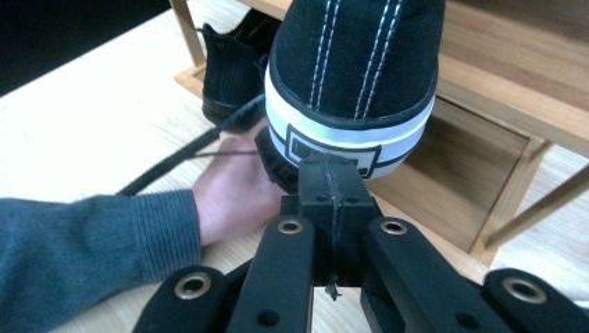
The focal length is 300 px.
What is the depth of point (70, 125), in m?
0.41
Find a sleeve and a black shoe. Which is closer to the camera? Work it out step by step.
Sleeve: pixel (95, 246), depth ~ 21.6 cm
Black shoe: pixel (352, 70), depth ~ 12.1 cm
Comparison: 12.1 < 21.6
Answer: black shoe
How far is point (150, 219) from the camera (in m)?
0.23
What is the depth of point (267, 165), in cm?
24.0
